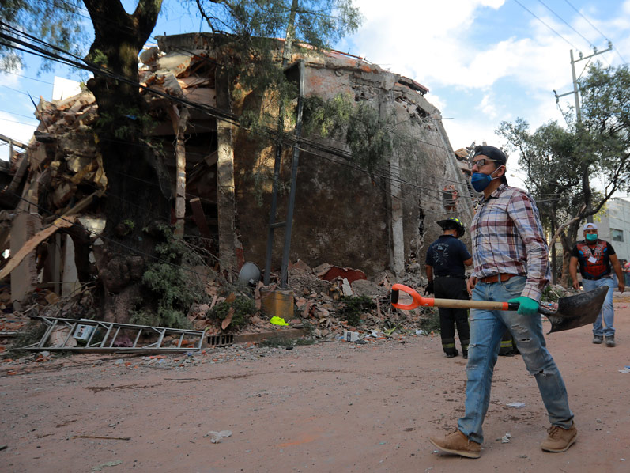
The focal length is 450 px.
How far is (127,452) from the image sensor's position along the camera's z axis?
2937 millimetres

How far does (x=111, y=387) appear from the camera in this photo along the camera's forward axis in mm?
5081

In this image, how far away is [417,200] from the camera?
591 inches

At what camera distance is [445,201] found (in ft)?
51.6

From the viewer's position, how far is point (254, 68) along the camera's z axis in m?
10.3

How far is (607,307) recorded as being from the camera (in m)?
6.33

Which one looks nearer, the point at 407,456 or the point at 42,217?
the point at 407,456

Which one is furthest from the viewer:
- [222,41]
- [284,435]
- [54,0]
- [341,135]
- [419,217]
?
[419,217]

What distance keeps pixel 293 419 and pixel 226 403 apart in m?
0.88

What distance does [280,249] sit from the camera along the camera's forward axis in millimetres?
12819

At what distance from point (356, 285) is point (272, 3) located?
727 centimetres

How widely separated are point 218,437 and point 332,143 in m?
11.1

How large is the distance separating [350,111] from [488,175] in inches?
381

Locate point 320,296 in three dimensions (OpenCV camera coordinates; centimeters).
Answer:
(14, 153, 1164)

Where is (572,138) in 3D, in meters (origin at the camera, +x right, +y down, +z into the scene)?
(11.12, -4.21, 19.45)

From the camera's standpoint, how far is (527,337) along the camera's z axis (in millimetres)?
2625

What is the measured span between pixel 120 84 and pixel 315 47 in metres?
4.72

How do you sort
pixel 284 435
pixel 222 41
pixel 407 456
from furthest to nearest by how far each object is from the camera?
pixel 222 41
pixel 284 435
pixel 407 456

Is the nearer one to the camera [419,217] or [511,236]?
[511,236]

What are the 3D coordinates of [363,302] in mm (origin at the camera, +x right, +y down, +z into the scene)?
(1160, 1586, 10868)

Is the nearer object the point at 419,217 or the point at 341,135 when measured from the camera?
the point at 341,135

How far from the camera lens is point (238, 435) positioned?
319cm

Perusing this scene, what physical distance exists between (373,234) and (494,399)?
1033 centimetres
